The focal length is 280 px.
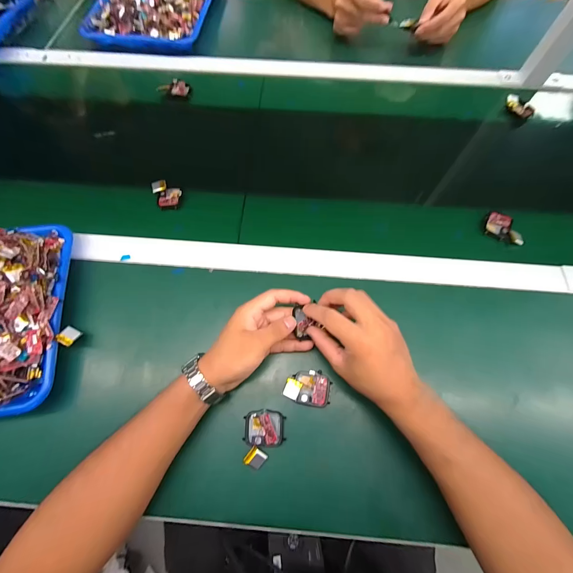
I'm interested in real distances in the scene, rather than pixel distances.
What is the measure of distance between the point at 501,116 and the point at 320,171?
83.6cm

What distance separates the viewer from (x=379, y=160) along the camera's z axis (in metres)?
1.19

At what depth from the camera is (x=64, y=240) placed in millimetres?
382

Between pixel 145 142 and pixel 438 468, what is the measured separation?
48.98 inches

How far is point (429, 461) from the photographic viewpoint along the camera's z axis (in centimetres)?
27.0

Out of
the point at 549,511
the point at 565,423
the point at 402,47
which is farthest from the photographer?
the point at 402,47

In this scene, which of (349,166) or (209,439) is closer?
(209,439)

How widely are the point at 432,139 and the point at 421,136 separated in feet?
0.14

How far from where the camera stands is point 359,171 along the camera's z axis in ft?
4.11

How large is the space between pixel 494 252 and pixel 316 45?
578 mm

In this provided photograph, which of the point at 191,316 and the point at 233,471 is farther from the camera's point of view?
the point at 191,316

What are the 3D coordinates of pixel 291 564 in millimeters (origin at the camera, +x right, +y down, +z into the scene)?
(7, 378, 376)

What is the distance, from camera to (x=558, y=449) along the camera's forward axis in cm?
32.1

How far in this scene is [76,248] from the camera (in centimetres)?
39.2

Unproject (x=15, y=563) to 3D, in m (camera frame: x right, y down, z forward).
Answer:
(-0.228, 0.233, 0.232)

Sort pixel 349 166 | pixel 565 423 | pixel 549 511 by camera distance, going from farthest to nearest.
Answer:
1. pixel 349 166
2. pixel 565 423
3. pixel 549 511

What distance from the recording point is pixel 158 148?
106.6 cm

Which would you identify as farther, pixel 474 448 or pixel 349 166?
pixel 349 166

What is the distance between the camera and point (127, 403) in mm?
339

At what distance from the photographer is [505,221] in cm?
42.0

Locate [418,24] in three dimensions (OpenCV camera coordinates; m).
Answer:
(0.254, -0.503, 0.530)

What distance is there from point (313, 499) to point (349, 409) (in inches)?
3.95

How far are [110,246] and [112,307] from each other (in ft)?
0.34
